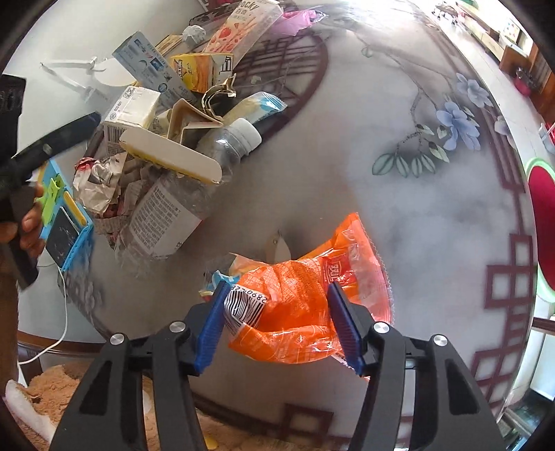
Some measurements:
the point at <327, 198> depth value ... 16.6 cm
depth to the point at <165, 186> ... 14.7 cm
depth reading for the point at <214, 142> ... 16.6 cm
